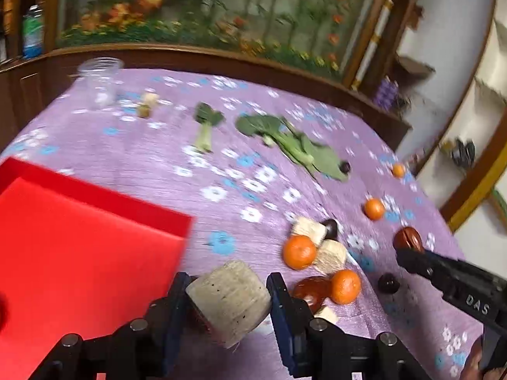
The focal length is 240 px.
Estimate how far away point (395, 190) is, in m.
0.409
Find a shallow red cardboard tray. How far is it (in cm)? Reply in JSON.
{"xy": [71, 255], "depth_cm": 17.2}
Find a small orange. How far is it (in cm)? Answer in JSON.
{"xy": [299, 250], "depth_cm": 21.1}
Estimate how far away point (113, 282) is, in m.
0.172
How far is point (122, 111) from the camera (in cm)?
36.2
